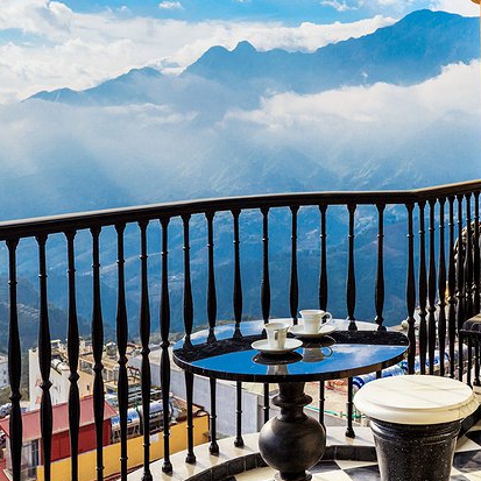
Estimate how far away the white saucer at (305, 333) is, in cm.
240.2
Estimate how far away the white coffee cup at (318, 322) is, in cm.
240.4
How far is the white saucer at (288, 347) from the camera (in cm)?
222.5
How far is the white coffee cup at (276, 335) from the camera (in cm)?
222.1
